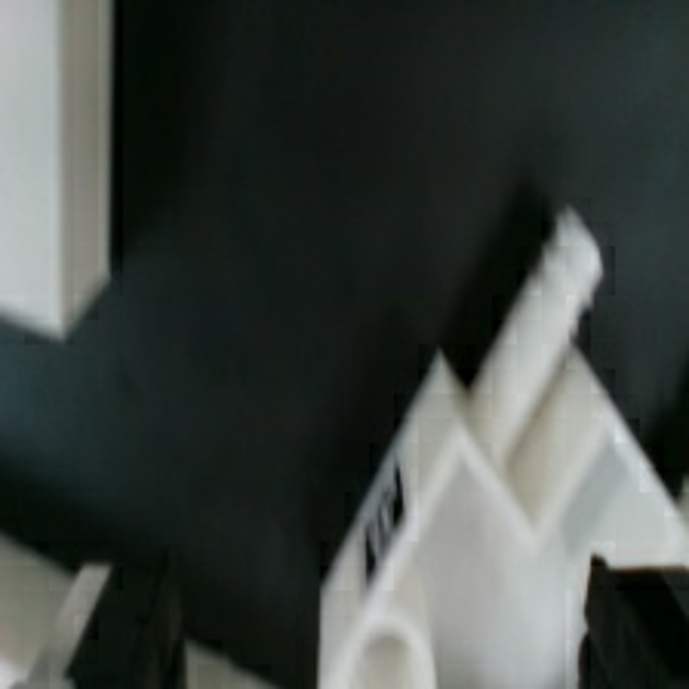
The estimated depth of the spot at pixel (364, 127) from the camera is 157 mm.
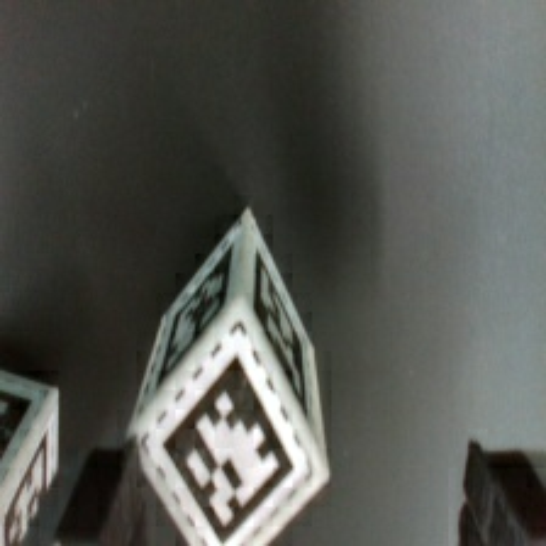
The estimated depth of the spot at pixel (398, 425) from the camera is 116 mm.
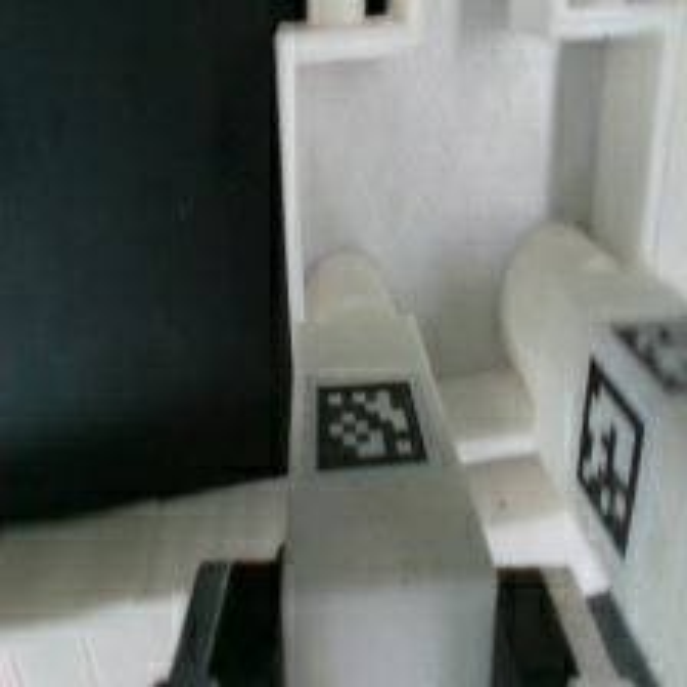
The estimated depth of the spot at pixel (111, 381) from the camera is 155 mm.
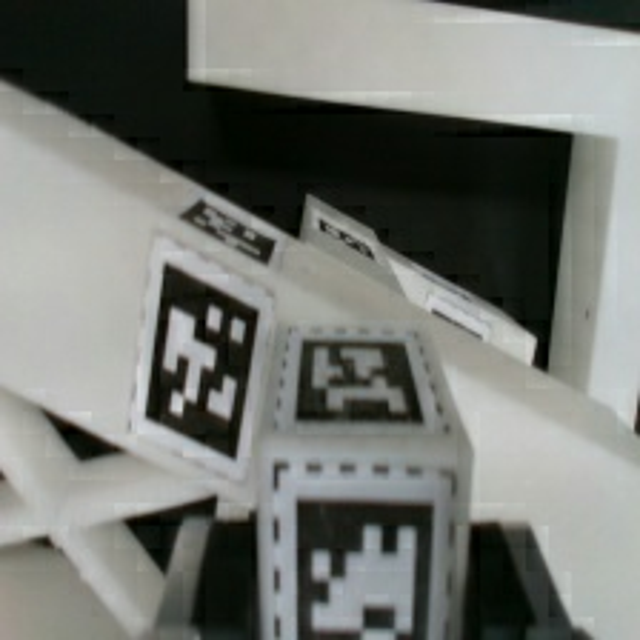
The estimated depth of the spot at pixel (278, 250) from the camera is 106 mm.
